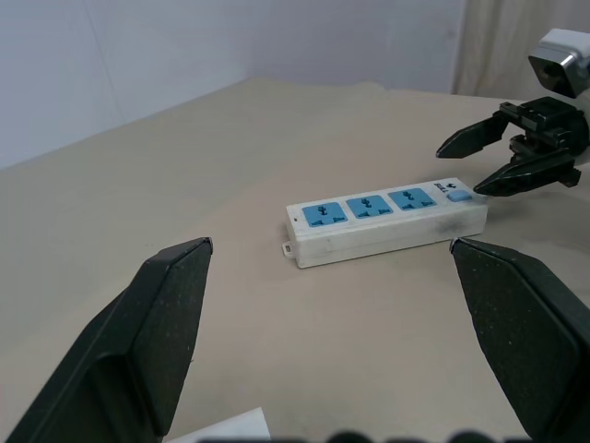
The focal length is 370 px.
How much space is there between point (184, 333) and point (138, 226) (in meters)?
0.342

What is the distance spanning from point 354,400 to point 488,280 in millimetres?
155

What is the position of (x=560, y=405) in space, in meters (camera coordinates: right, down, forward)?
(0.046, 0.032, 0.062)

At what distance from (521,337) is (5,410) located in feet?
0.942

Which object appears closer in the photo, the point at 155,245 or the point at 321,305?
the point at 321,305

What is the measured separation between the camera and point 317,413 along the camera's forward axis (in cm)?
20.6

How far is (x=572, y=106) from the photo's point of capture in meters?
0.294

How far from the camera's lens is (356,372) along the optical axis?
226 millimetres

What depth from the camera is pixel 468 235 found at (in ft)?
1.086

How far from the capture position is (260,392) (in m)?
0.219

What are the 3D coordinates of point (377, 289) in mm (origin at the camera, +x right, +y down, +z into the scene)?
(64, 52, 286)

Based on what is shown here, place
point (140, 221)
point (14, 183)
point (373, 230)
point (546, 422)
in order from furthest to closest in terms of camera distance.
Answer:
point (14, 183)
point (140, 221)
point (373, 230)
point (546, 422)

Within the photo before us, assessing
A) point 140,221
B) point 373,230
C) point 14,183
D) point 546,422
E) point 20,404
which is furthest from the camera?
point 14,183

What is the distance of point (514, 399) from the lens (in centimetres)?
7.5

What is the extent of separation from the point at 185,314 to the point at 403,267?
0.253m

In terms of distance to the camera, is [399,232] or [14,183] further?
[14,183]

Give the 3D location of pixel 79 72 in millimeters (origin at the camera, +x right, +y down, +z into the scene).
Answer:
(-360, -252, 598)

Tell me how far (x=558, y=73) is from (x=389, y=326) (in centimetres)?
23.7

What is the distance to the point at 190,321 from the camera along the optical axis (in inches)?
3.32

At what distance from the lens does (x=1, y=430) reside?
0.700 ft

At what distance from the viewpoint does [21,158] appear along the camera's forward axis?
1.813 feet
